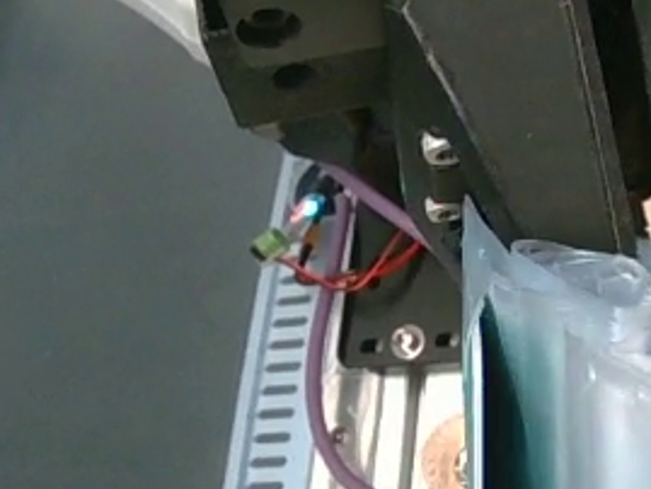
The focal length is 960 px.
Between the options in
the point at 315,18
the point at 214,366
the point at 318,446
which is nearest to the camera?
the point at 315,18

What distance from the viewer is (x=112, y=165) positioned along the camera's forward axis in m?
0.558

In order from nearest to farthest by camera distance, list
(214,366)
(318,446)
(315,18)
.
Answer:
(315,18)
(318,446)
(214,366)

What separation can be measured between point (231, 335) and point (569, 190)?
366 millimetres

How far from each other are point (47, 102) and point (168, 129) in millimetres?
104

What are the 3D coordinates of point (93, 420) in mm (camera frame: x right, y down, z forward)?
(-111, 85, 479)

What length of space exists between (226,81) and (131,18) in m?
0.497

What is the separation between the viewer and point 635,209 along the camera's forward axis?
109 mm

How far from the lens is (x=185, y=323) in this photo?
0.480 meters

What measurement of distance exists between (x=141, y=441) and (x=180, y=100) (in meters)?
0.199

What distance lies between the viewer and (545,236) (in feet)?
0.350

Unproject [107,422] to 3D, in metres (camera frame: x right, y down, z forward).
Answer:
(-0.103, 0.086, 0.474)

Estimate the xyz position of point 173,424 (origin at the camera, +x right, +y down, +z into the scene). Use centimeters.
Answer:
(-6.9, 8.4, 45.5)

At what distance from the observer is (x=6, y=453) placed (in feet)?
1.628

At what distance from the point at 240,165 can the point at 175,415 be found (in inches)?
5.31

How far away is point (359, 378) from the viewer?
41.6 cm

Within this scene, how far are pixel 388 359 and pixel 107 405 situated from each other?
0.154 meters

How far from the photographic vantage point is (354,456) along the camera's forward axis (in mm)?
402

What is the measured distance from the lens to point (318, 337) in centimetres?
42.7

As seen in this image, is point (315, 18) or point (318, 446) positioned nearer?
point (315, 18)

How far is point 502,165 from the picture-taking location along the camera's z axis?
0.108 metres

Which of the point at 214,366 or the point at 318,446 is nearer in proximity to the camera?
the point at 318,446
